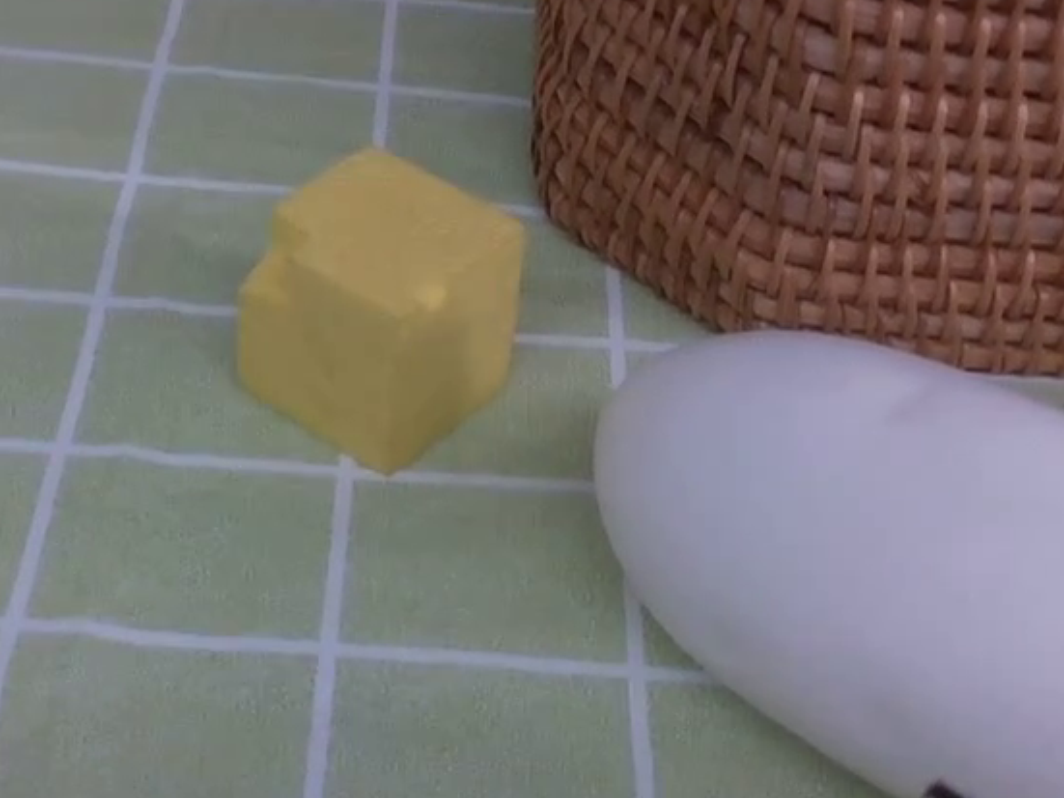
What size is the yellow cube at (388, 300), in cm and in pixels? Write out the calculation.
Real size ≈ 4.6 cm
Edge pixels: (320, 437), (447, 183)
Size in the image = √((447 - 320)² + (437 - 183)²) = 284 px
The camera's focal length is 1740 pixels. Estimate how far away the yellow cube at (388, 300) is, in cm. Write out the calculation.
Depth = focal length × real size / size in the image = 1740 × 4.6 / 284 = 28.2 cm
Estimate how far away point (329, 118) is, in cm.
36.0
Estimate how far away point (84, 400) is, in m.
0.295
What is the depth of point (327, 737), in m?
0.250
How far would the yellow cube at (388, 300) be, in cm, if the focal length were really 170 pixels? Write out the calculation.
Depth = focal length × real size / size in the image = 170 × 4.6 / 284 = 2.8 cm
